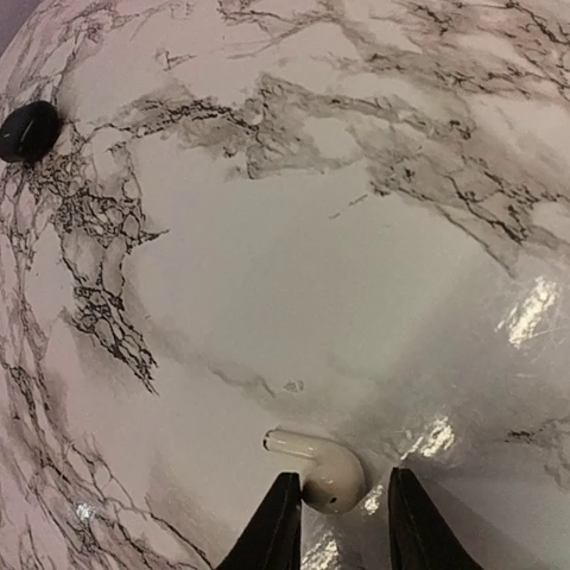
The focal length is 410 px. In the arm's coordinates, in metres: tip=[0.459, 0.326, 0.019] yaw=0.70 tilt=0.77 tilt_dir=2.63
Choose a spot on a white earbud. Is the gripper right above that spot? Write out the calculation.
White earbud: pixel (335, 483)
Going straight down, the gripper lands at: (346, 489)
Gap right in the image: about -0.003 m
Gap up in the image: about 0.001 m
Image right, in the arm's axes = (cos(yaw), sin(yaw)) = (cos(0.70), sin(0.70)) = (0.765, 0.644)
Image up, in the arm's axes = (-sin(yaw), cos(yaw)) = (-0.644, 0.765)
Move = gap right * image right + gap up * image up = -0.003 * (0.765, 0.644) + 0.001 * (-0.644, 0.765) = (-0.003, -0.001) m
Goal = tip + move = (0.459, 0.326) + (-0.003, -0.001) = (0.456, 0.325) m
Length of the move = sqrt((-0.003)^2 + (-0.001)^2) = 0.003 m
Lined up (within 0.02 m)? 0.003 < 0.02, so yes
